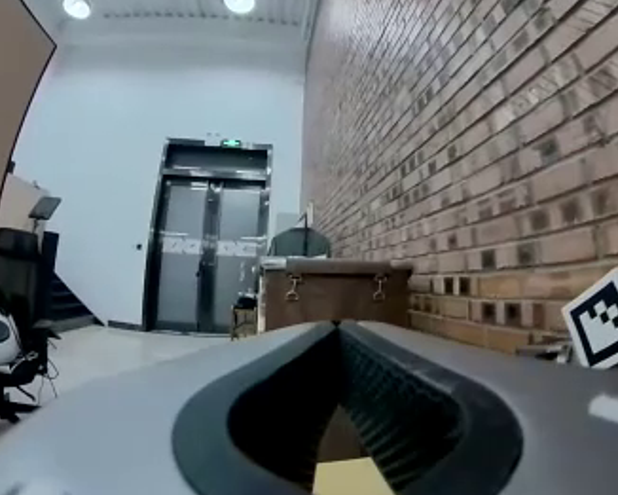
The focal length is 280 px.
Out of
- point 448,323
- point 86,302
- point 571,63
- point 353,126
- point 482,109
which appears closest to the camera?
point 571,63

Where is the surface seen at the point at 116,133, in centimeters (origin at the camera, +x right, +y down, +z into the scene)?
(-328.4, -177.1, 409.4)

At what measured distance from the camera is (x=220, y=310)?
4.367 metres

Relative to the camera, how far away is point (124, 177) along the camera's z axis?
13.522 ft

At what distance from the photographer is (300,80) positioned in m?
4.680

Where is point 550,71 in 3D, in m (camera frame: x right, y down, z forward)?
(0.457, -0.312, 0.362)

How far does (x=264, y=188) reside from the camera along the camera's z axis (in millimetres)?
4574

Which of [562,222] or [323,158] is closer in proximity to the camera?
[562,222]

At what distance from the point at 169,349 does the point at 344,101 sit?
341.2cm

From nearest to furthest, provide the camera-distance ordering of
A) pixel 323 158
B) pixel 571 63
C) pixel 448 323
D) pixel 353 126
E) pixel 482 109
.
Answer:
pixel 571 63 → pixel 482 109 → pixel 448 323 → pixel 353 126 → pixel 323 158

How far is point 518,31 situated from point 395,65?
0.707m

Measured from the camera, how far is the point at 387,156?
1.163 meters

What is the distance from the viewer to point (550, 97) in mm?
379

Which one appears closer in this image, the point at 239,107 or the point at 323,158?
the point at 323,158

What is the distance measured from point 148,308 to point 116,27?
5340 millimetres

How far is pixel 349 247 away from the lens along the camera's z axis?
175.0 centimetres

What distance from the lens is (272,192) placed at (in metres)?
4.518

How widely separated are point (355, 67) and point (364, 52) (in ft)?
0.614

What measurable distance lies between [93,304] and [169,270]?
1339 millimetres

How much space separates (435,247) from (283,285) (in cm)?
46.3

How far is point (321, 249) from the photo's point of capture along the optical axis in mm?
2218

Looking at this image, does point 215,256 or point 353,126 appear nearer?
point 353,126

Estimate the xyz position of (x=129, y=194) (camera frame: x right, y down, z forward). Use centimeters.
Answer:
(-286.0, -74.6, 413.7)
